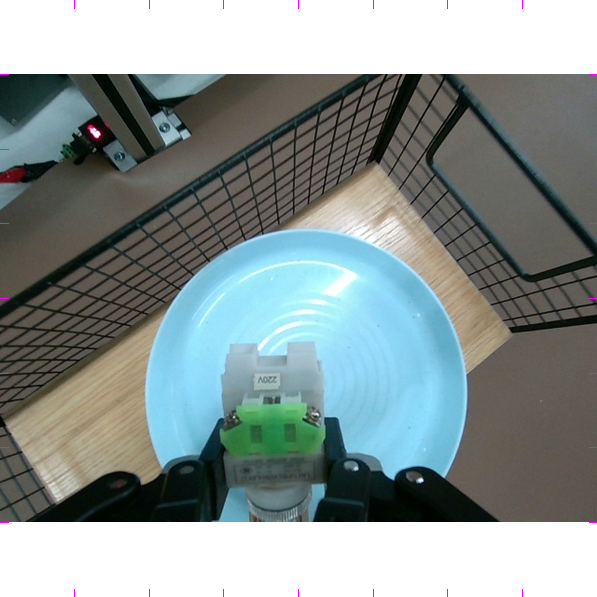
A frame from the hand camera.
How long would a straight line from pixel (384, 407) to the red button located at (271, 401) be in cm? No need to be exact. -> 13cm
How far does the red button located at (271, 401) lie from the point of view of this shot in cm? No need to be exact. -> 13cm
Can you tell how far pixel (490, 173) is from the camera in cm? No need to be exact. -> 48cm
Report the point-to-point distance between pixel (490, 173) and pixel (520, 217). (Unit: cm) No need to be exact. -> 7cm
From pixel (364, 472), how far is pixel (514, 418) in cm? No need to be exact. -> 36cm
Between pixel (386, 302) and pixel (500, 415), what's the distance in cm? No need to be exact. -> 25cm
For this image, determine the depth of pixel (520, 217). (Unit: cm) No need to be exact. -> 48cm
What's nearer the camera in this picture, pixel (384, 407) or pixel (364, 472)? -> pixel (364, 472)
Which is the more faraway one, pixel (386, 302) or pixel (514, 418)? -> pixel (514, 418)
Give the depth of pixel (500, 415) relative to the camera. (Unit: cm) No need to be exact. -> 40cm
